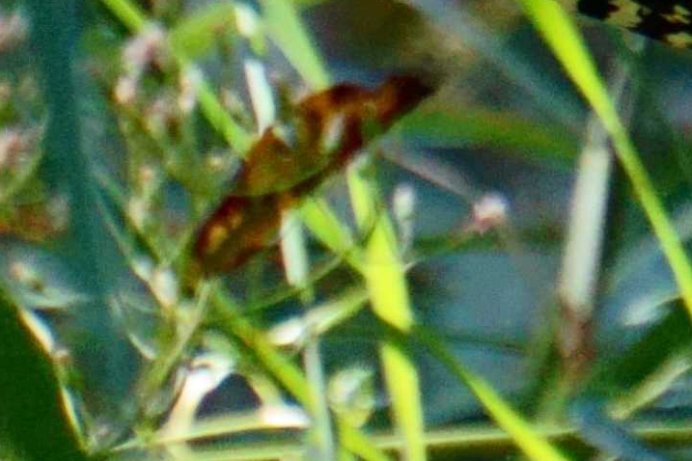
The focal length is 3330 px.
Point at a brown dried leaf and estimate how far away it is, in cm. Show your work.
Pixel: (298, 165)
Opposite edges: (194, 260), (411, 74)
Size in pixels = √((411 - 194)² + (260 - 74)²) = 286 px
Actual size ≈ 4.9 cm
Distance = focal length · actual size / size in pixels = 3330 · 4.9 / 286 = 57.1 cm
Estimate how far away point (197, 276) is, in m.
0.564
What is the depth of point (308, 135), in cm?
57.6
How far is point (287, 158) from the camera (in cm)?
57.4
